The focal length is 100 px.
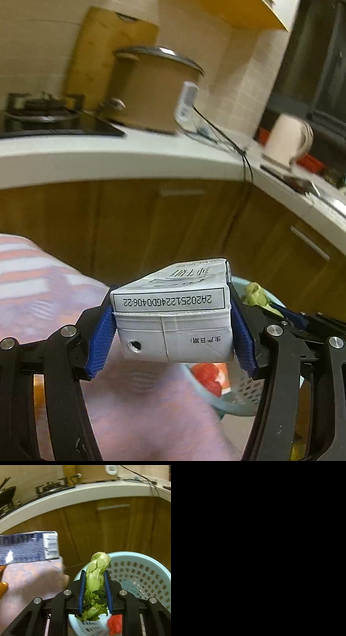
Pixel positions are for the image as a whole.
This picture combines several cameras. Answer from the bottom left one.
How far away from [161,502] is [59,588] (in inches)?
20.63

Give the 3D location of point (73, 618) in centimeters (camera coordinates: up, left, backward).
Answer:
(-14.0, 2.9, -16.9)

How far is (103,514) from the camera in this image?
0.393 meters

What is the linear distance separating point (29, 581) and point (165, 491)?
568 millimetres

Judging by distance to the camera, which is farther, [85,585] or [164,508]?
[164,508]

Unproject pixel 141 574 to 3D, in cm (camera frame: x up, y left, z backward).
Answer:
(-7.8, -18.0, -27.8)

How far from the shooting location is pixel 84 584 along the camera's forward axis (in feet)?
0.324

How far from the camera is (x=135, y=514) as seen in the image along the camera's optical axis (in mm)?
406

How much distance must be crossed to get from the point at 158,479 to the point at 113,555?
94.3 cm

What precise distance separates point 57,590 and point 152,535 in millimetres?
536

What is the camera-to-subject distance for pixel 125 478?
0.558 metres

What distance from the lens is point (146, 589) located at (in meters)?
0.278

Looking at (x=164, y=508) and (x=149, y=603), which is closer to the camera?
(x=149, y=603)

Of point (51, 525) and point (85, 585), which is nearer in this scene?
point (85, 585)

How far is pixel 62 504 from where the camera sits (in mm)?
326

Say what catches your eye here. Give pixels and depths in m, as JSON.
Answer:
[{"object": "pale blue basket", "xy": [152, 572], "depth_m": 0.241}]

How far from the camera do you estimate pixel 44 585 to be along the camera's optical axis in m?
0.188

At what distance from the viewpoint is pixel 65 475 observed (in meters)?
0.630
